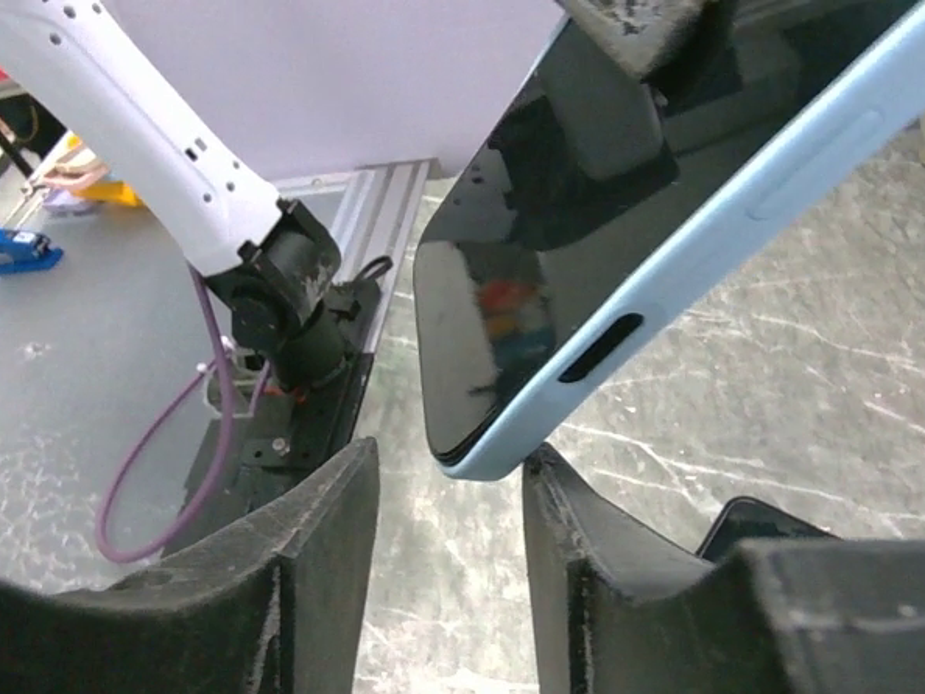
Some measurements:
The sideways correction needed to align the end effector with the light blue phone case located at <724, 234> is 0.04 metres to the right.
